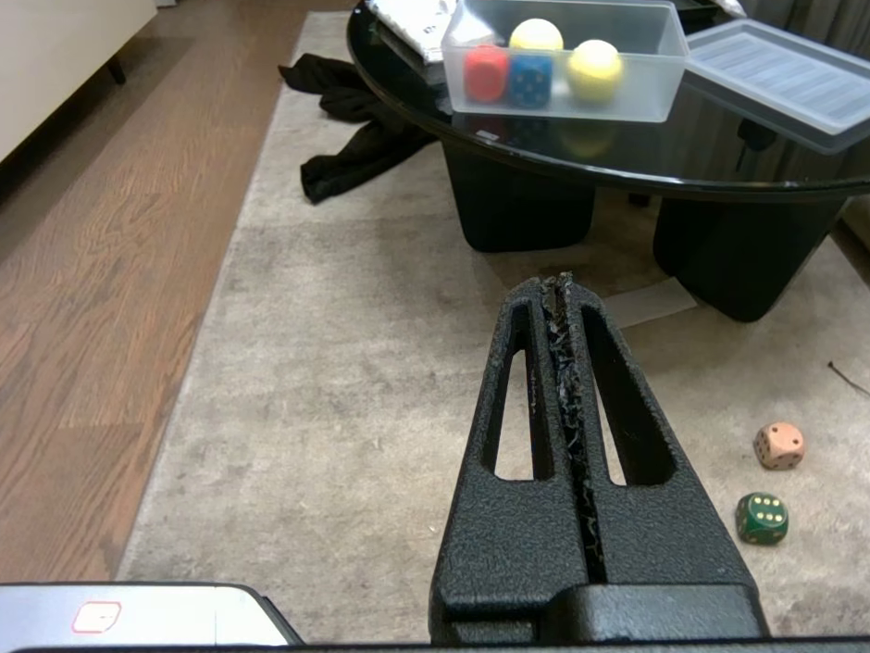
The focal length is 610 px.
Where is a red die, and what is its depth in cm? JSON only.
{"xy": [485, 63], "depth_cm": 62.0}
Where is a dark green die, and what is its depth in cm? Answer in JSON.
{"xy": [761, 515], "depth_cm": 72.0}
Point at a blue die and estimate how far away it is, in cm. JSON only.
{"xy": [530, 68], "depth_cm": 61.8}
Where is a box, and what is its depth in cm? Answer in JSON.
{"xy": [637, 24], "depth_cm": 72.5}
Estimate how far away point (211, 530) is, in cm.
75.5
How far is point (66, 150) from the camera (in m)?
1.413
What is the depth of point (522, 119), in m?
0.662
